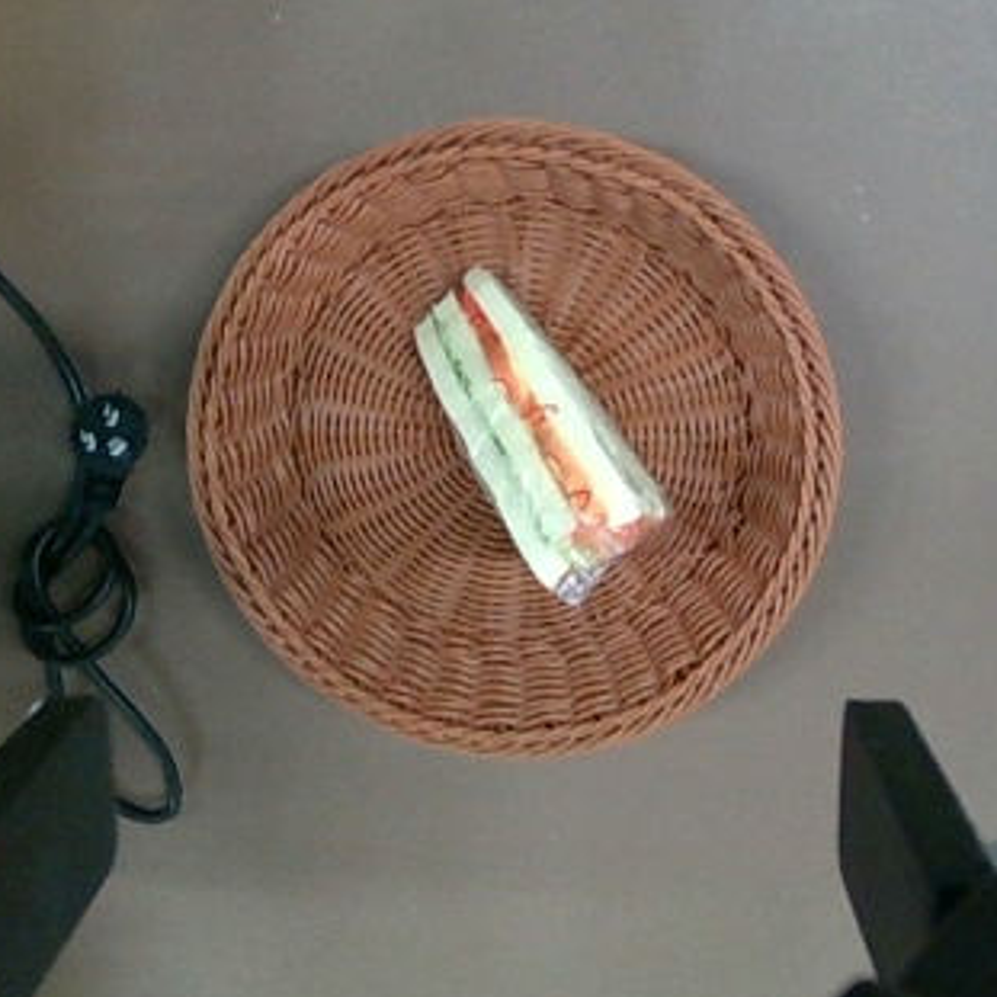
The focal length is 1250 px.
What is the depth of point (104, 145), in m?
0.60
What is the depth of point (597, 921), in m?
0.65
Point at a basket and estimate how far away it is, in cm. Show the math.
Pixel: (360, 543)
Opposite edges: (190, 439), (838, 439)
Apparent size = 838 - 190 = 648 px
True size ≈ 28.9 cm
Distance = focal length × true size / apparent size = 1250 × 28.9 / 648 = 55.7 cm
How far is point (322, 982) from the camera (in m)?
0.67
